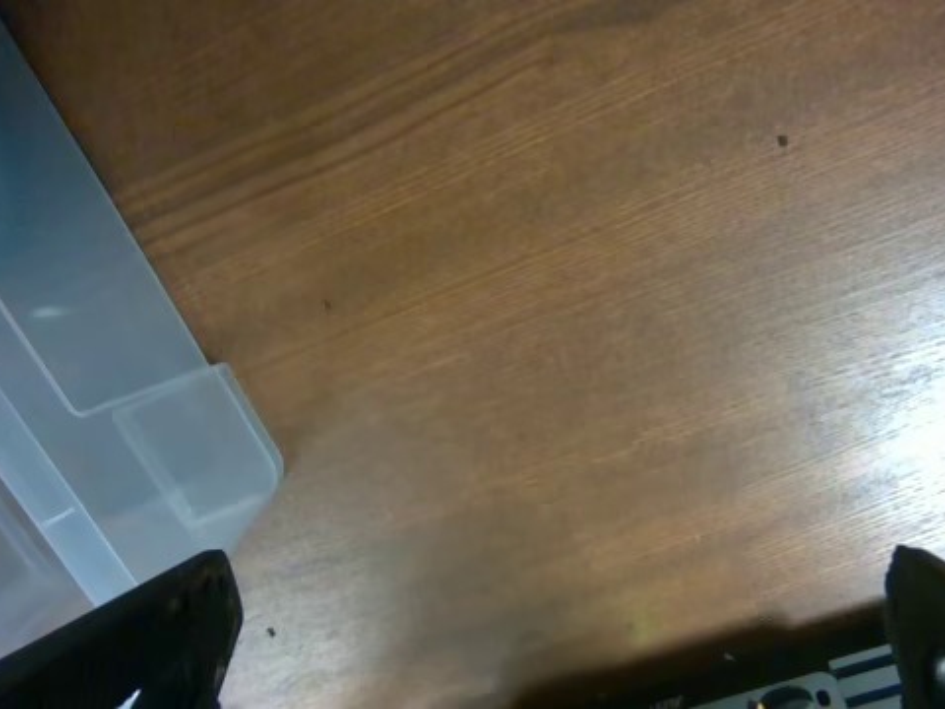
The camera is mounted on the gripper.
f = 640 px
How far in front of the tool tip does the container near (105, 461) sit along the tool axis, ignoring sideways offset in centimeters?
17.2 centimeters.
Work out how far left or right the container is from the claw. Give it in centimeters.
Left by 20.6 centimeters.
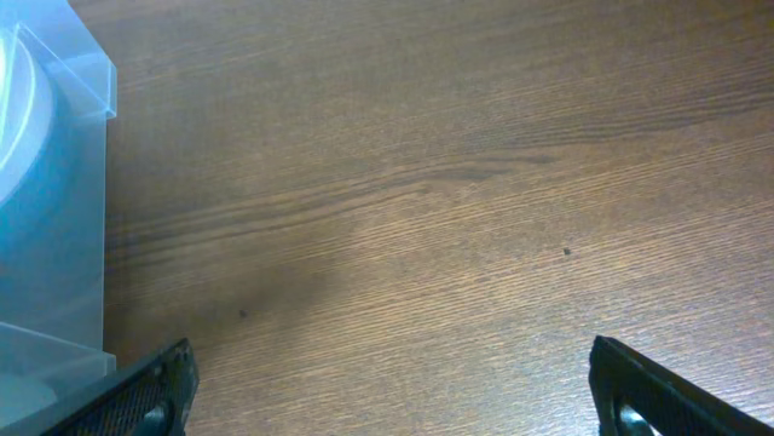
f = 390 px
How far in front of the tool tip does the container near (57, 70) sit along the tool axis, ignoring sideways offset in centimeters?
22.2 centimeters.
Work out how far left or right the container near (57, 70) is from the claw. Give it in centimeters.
Left by 23.5 centimeters.
